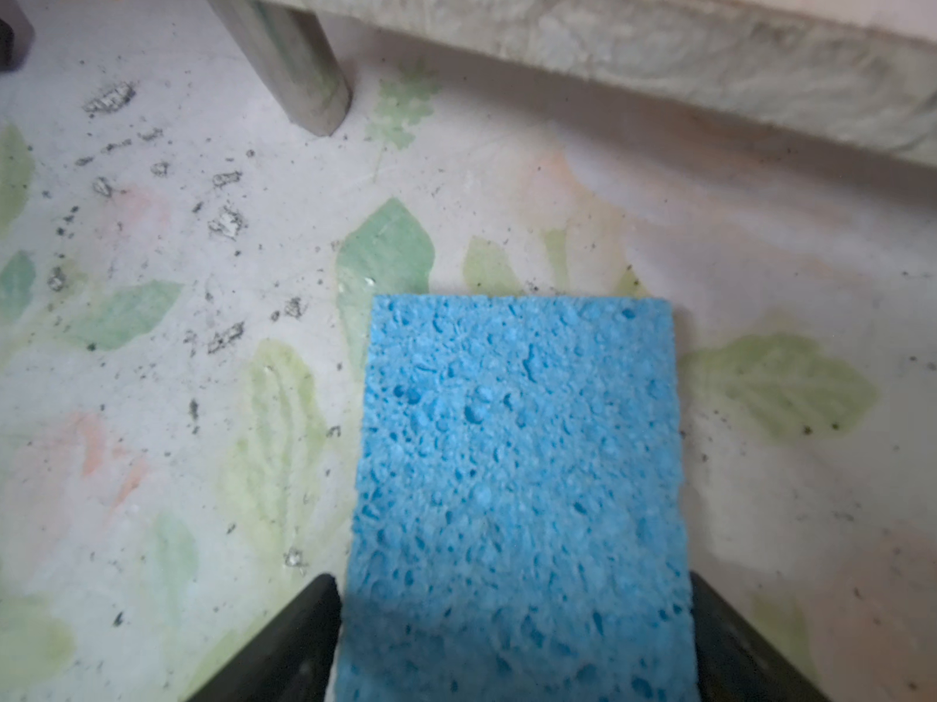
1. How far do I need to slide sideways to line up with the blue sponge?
0.4 cm right
